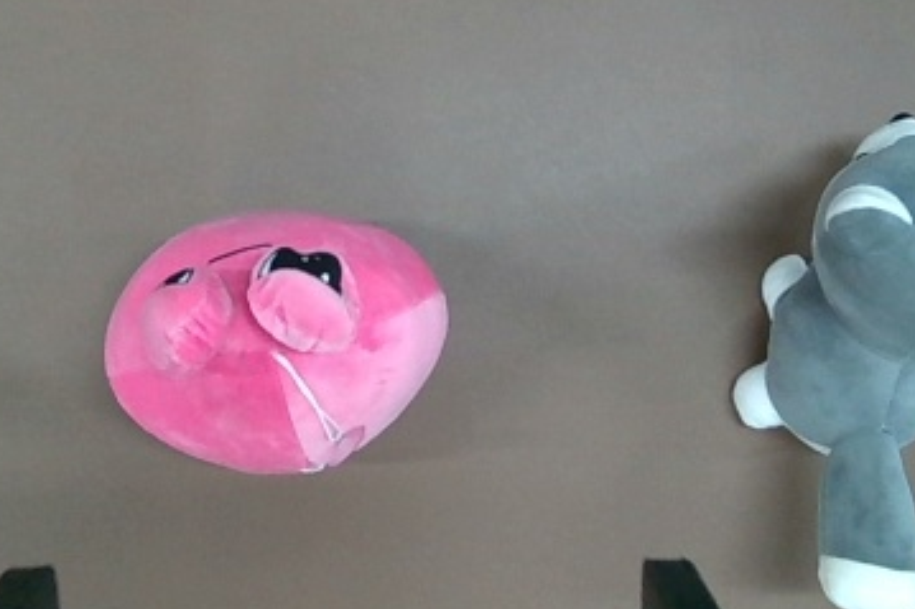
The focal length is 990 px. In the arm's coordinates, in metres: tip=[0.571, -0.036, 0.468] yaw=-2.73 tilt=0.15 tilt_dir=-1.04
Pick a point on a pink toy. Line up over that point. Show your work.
Pink toy: pixel (271, 337)
Where the gripper would land: (403, 355)
Offset right in the image ≈ -0.063 m
Offset up in the image ≈ 0.014 m
Image right, in the arm's axes = (cos(yaw), sin(yaw)) = (cos(-2.73), sin(-2.73)) = (-0.916, -0.400)
Image up, in the arm's axes = (-sin(yaw), cos(yaw)) = (0.400, -0.916)
Move = offset right × image right + offset up × image up = -0.063 × (-0.916, -0.400) + 0.014 × (0.400, -0.916) = (0.063, 0.012) m
Goal = tip + move = (0.571, -0.036) + (0.063, 0.012) = (0.634, -0.024) m
Length of the move = √(0.063² + 0.012²) = 0.064 m
Lined up before moving (within 0.02 m)? 0.064 ≥ 0.02, so no
